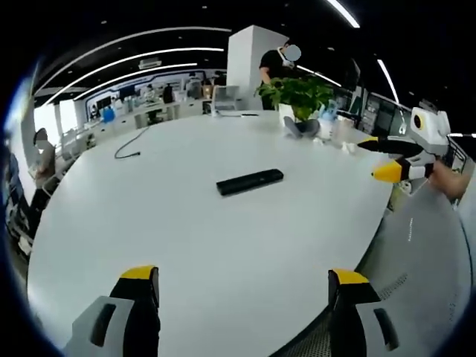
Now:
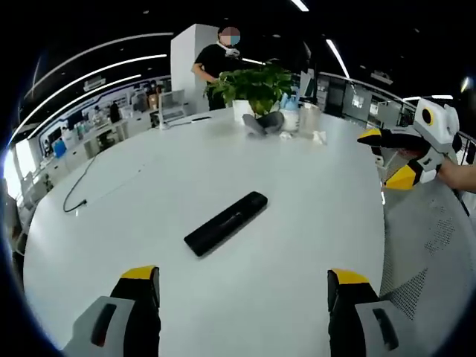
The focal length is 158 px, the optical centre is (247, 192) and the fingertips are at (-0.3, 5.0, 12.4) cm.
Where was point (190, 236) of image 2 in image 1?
[221, 183]
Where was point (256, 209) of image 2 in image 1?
[274, 179]
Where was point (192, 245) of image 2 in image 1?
[220, 188]
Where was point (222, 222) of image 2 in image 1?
[247, 180]
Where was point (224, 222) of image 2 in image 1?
[248, 181]
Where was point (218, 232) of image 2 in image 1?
[242, 185]
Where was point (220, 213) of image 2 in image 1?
[248, 174]
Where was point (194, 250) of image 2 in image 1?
[221, 191]
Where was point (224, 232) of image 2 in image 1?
[246, 186]
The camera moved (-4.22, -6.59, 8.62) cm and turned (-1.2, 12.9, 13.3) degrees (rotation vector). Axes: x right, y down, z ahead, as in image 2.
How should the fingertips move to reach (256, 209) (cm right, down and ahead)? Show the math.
In image 1: (274, 179)
Lens distortion: small
With the camera's turn undone = (274, 179) rotated by (1.2, -12.9, -13.3) degrees = (234, 174)
Shift in y = 174 - 209 = -35 px
Pixels from centre = 174 - 192 = -18 px
Depth = (focal length · move down - pixels from centre · move ahead) / shift = (158 · (-6.59) - (-18) · 8.62) / (-35) = (-1041.22 - (-155.16)) / (-35) = -886.06 / (-35) = 25.3 cm
Right of the camera = (x - centre x) · depth / focal length = (256 - 247) · 25.3 / 158 = 1.4 cm
Down from the camera = (y - centre y) · depth / focal length = (209 - 192) · 25.3 / 158 = 2.7 cm
Offset = (right, down, depth) - fingertips = (1.4, 2.7, 25.3) - (-0.3, 5.0, 12.4) = (1.7, -2.3, 12.9) cm
Between the fingers? no
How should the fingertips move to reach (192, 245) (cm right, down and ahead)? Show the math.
In image 1: (220, 188)
Lens distortion: too large to triangulate
Depth by eye ≈ 19.6 cm
Right of the camera ≈ -7.5 cm
Down from the camera ≈ 7.2 cm
Offset = (right, down, depth) - fingertips = (-7.5, 7.2, 19.6) - (-0.3, 5.0, 12.4) = (-7.2, 2.2, 7.2) cm
Between the fingers? no
